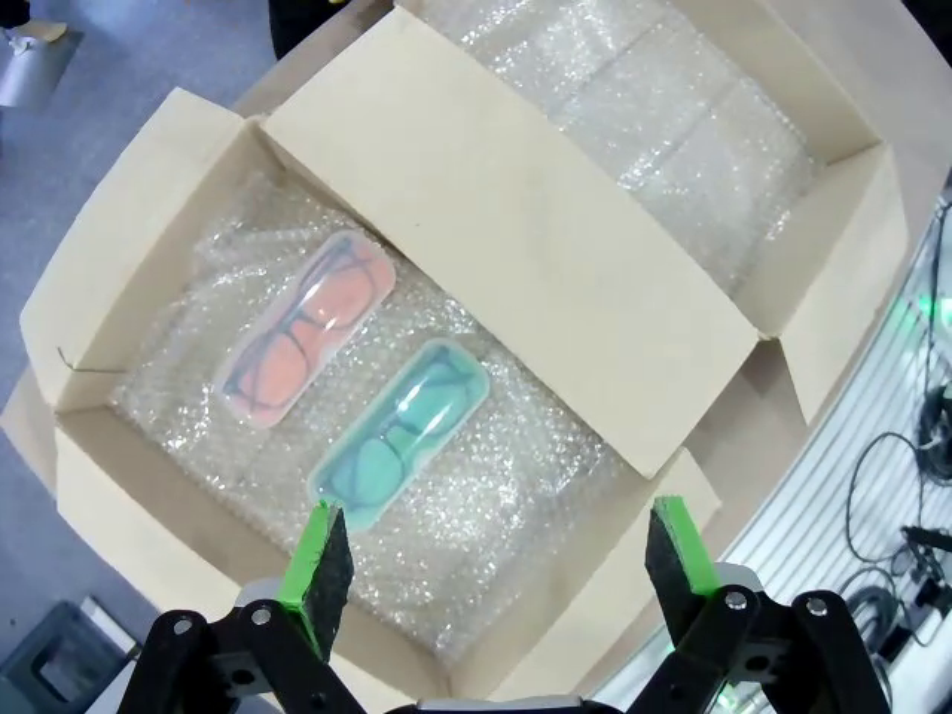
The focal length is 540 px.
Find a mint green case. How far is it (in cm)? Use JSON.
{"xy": [432, 397], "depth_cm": 39.7}
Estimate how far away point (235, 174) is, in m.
0.361
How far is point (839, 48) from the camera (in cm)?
46.5
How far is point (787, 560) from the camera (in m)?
0.621
